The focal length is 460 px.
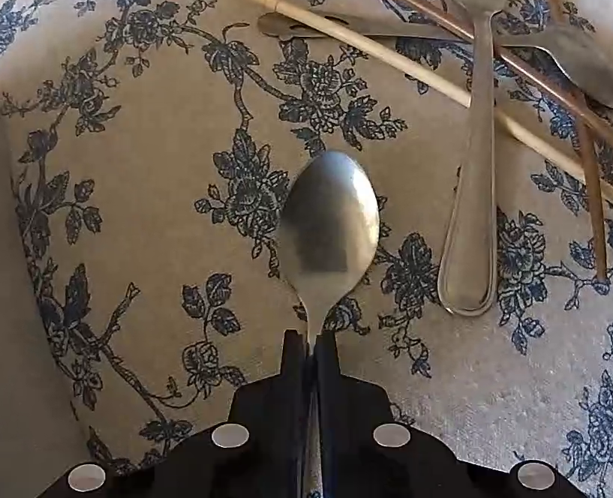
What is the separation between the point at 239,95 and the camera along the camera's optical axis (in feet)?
0.52

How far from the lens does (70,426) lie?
11.7 cm

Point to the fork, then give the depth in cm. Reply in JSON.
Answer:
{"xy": [475, 139], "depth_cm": 14.6}

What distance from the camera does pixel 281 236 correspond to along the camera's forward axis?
13.8 cm

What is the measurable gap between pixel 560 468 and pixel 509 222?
0.273 ft

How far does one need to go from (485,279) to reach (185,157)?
106 millimetres

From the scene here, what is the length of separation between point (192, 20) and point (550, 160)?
0.15 m

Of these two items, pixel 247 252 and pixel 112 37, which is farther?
pixel 112 37

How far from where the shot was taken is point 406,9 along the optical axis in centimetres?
17.4

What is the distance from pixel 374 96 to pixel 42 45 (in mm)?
152

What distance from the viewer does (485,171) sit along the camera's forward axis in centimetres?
14.3

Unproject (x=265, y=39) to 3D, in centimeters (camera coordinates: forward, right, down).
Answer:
(16.8, -1.6, -8.2)

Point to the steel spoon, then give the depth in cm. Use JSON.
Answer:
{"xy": [329, 231], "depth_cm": 13.6}

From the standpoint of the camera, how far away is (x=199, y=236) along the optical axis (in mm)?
143

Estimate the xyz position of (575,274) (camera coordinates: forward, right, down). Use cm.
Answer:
(13.7, 9.0, 0.9)

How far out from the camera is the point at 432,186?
0.15 meters

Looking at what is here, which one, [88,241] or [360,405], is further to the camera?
[88,241]

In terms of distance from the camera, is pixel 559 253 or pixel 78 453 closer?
pixel 78 453

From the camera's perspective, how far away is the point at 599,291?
13.5 centimetres
